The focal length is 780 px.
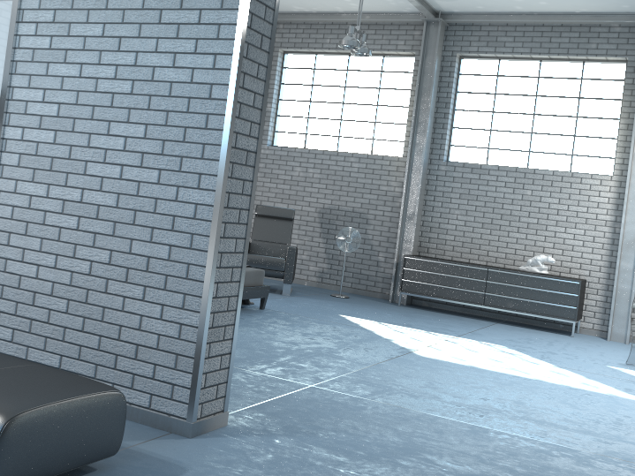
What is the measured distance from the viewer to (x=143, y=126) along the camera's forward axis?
386 centimetres

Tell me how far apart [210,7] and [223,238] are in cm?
111

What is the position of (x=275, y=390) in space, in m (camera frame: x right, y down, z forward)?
(-0.25, 0.93, 4.83)

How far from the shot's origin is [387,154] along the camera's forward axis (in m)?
11.3

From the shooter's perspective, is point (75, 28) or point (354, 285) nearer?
point (75, 28)

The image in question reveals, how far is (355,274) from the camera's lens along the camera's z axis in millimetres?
11256

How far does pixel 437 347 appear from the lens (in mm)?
7335

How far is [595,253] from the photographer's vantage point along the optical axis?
9855mm

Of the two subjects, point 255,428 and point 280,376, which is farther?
point 280,376

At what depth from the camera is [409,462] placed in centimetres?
376

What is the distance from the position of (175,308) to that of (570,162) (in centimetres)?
767

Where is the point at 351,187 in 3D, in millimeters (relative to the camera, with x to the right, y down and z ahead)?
(497, -729, 11302)

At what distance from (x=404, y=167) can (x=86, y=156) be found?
24.2 ft

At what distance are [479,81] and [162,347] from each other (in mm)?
8027

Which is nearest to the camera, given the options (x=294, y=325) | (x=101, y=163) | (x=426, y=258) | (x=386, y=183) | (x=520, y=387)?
(x=101, y=163)

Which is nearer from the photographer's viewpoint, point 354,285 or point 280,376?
point 280,376

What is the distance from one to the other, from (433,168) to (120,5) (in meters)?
7.32

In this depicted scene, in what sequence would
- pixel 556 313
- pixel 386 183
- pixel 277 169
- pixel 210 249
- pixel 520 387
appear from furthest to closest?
pixel 277 169
pixel 386 183
pixel 556 313
pixel 520 387
pixel 210 249

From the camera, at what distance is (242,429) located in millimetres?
3932

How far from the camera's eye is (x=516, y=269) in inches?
398

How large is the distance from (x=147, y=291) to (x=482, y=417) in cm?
226

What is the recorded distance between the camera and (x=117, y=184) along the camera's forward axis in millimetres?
3919

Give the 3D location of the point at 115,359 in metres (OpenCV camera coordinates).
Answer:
(-1.00, 0.60, 3.90)
